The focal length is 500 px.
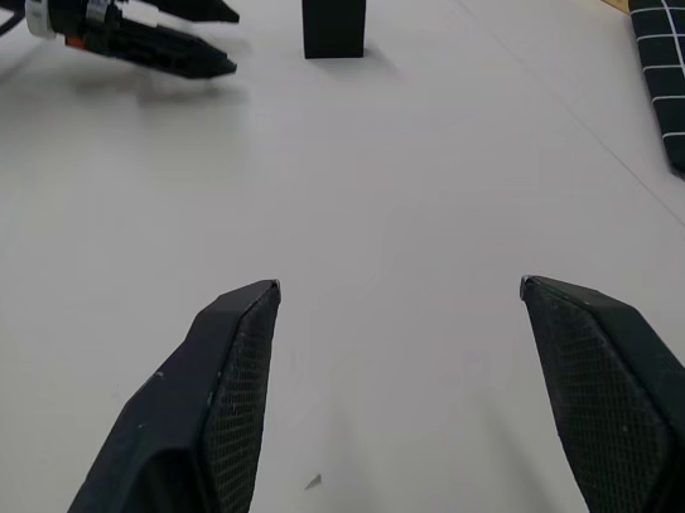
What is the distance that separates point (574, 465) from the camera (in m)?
0.080

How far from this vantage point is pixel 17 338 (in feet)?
0.724

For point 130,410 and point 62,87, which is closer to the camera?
point 130,410

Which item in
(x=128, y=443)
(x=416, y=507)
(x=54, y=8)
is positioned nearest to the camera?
(x=128, y=443)

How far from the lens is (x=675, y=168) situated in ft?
0.997

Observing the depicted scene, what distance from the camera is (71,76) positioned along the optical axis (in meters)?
0.351

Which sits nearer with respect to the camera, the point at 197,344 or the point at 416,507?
the point at 197,344

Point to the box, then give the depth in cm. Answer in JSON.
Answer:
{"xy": [334, 14], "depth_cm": 35.6}

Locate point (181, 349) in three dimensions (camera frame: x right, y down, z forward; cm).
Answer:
(-2.3, 1.3, 7.1)

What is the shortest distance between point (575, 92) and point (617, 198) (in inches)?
4.81

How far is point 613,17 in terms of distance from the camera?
47.8cm

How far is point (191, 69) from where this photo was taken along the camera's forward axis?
13.02 inches

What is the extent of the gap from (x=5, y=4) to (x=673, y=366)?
0.381 m

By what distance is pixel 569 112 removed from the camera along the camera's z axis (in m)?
0.356

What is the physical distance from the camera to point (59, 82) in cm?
34.6

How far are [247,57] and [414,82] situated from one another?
0.129 metres

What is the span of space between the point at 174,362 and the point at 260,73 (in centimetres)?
33.7

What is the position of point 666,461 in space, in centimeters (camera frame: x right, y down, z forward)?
(3.8, 2.4, 5.8)
